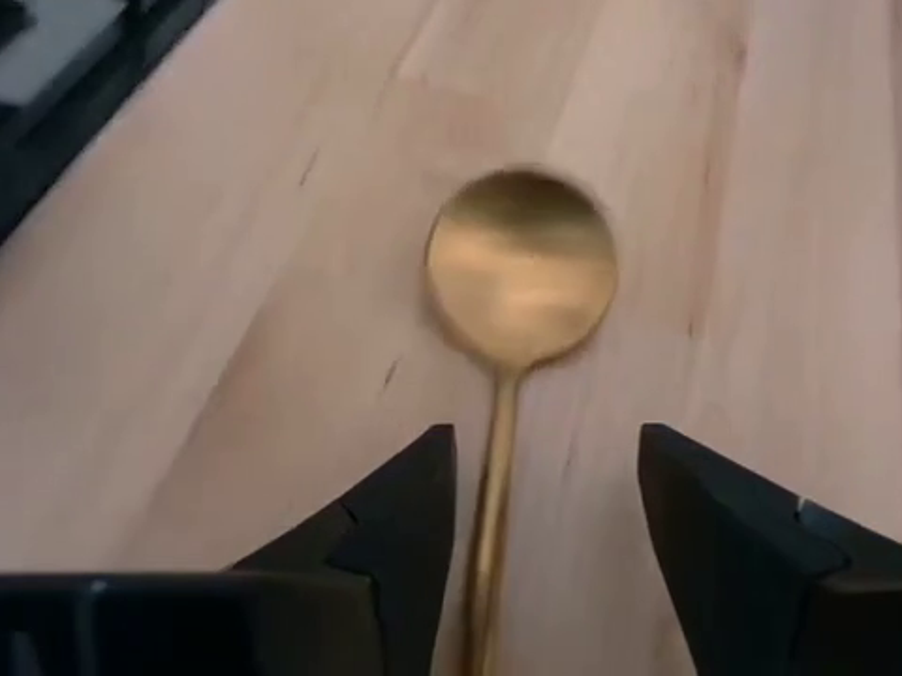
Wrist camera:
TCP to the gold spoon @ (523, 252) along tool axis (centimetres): 2.4
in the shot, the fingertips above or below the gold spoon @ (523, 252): below
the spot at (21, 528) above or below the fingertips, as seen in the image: below
